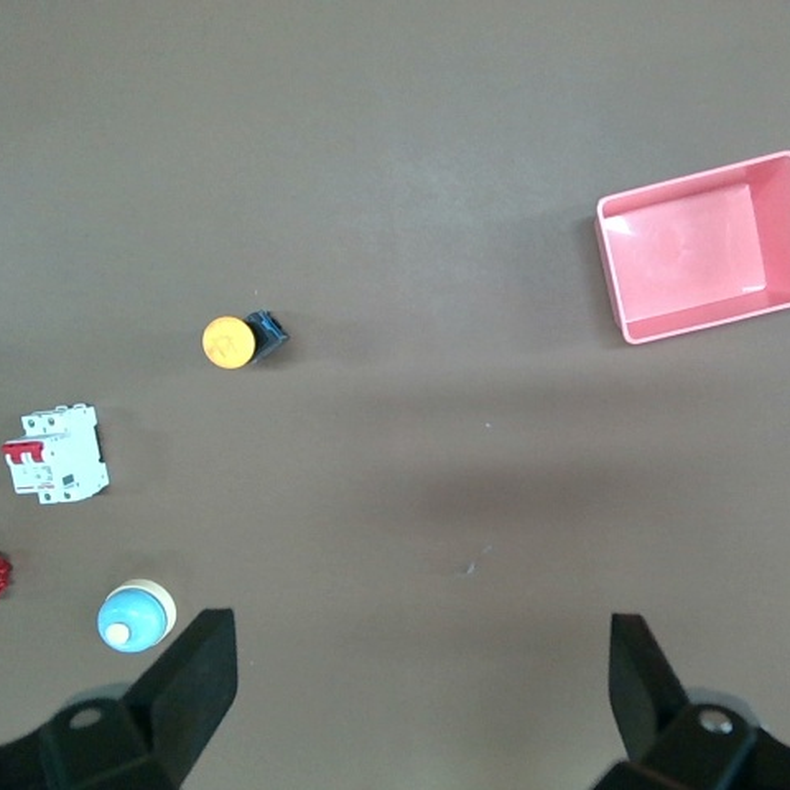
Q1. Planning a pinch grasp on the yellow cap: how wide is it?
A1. 3.8 cm.

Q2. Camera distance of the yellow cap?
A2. 47.3 cm.

